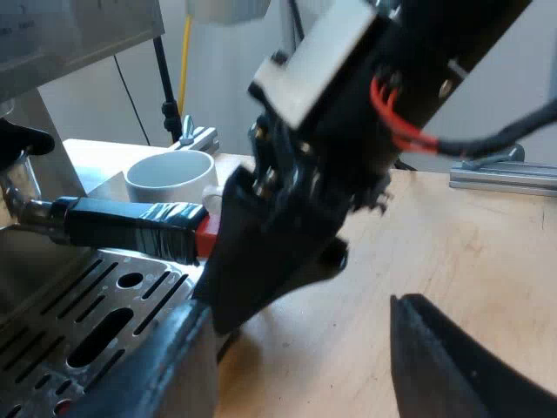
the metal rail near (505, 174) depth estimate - 56.4 cm
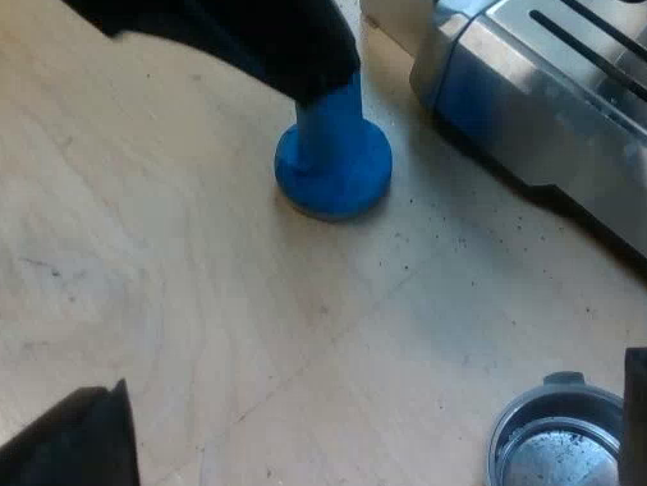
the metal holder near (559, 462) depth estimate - 26.1 cm
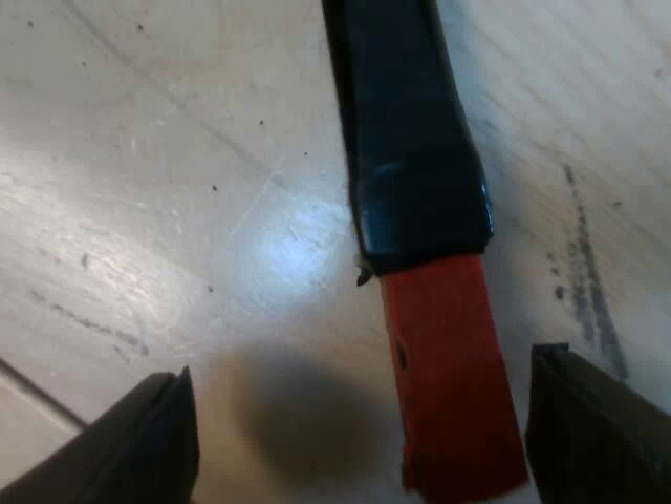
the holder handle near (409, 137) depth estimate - 11.5 cm
